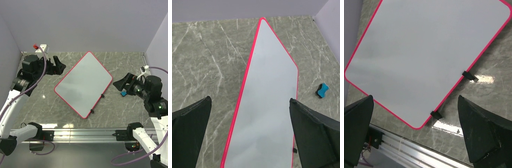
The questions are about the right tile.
I need to center on the board at (424, 47). Shift left or right? Tell me briefly.
right

How far ahead, along the approach direction, is the board at (424, 47) from the gripper fingers? In mm, please. Tell me briefly.
Roughly 242 mm ahead of the tips.

